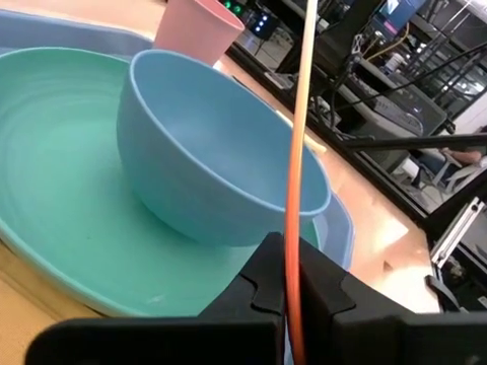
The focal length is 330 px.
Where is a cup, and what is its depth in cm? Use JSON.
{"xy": [199, 29], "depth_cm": 32.0}
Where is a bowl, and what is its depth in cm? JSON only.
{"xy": [203, 138], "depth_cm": 26.5}
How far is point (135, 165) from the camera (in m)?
0.17
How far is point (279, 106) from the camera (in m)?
0.64
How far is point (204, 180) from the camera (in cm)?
14.9
